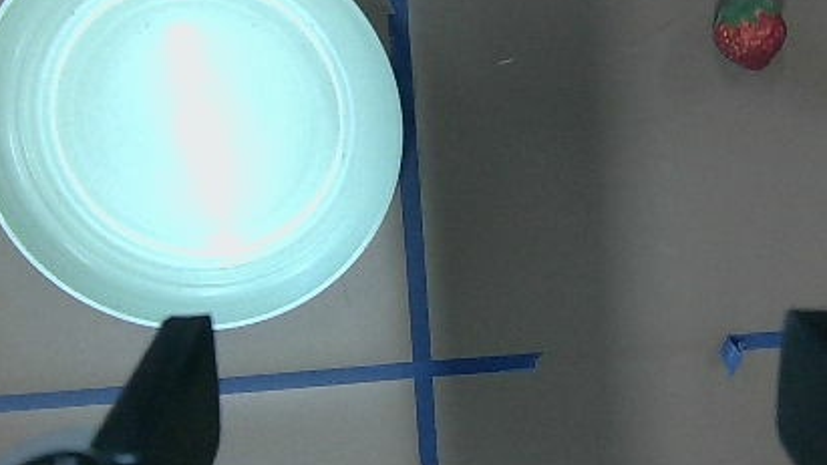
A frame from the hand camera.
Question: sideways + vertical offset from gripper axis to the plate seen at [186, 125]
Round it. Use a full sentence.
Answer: The in-plane displacement from the gripper axis to the plate seen at [186, 125] amounts to 13 cm left and 3 cm down.

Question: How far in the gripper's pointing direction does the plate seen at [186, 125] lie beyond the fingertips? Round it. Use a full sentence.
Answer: Only counting the approach direction, the plate seen at [186, 125] is forward of the fingertip plane by 29 cm.

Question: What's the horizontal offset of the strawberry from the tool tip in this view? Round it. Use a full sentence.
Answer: The left/right gap between the gripper fingers and the strawberry measures 13 cm right.

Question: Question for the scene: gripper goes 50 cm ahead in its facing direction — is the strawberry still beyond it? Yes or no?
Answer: no

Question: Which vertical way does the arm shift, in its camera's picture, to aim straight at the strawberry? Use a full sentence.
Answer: To aim directly at the strawberry, the end effector must shift, in its own camera frame, up.

